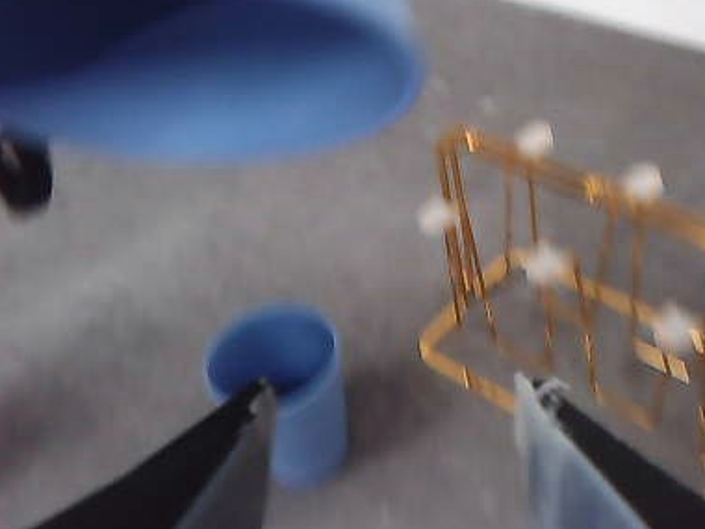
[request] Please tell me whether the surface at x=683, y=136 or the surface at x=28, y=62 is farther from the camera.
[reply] surface at x=683, y=136
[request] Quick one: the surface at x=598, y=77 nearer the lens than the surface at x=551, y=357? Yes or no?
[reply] no
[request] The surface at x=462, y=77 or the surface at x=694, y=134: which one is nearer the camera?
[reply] surface at x=694, y=134
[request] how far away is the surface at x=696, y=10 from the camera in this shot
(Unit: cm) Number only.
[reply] 81.4
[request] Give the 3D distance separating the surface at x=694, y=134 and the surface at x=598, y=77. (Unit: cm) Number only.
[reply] 13.0
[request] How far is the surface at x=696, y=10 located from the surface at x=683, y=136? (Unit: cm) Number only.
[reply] 16.7
